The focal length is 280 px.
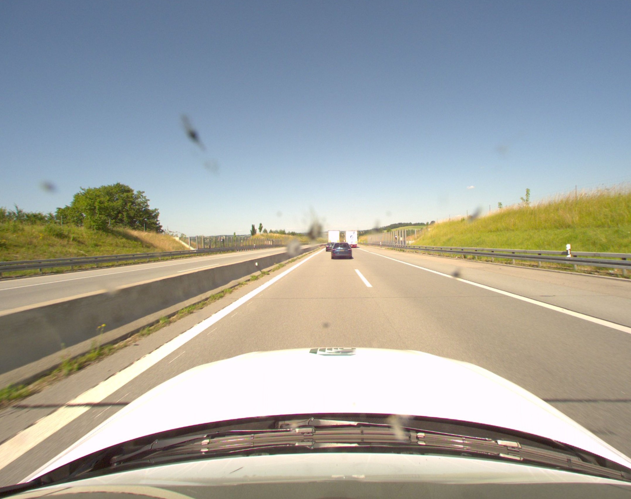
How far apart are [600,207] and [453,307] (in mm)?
16401

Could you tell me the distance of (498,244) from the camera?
811 inches

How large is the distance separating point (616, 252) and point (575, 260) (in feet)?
4.95

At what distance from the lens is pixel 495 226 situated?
23.9 m

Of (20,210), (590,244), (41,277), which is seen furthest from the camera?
(20,210)

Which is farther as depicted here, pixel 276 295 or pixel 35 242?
pixel 35 242

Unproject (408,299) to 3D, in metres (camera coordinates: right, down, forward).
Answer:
(2.41, 1.24, 7.23)

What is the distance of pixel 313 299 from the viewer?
7.55 meters

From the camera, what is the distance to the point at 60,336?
3.93 meters

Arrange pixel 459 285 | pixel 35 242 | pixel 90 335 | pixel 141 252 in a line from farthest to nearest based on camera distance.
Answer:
pixel 141 252, pixel 35 242, pixel 459 285, pixel 90 335

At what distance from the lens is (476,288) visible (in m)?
8.57

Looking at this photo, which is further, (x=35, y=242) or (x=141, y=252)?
(x=141, y=252)

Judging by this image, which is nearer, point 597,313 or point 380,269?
point 597,313

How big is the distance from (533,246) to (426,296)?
1420 cm

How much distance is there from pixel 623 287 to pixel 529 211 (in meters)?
16.2

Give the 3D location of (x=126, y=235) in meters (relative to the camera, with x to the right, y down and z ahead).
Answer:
(-20.13, -1.51, 31.52)

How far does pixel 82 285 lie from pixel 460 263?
19.9 meters

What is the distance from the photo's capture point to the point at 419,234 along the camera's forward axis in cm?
4680

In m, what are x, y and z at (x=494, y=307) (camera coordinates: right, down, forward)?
(3.96, 1.26, 6.14)

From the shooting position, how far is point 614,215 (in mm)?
13967

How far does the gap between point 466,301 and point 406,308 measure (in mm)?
1726

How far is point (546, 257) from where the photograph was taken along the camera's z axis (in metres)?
13.2

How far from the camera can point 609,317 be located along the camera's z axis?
5207 mm
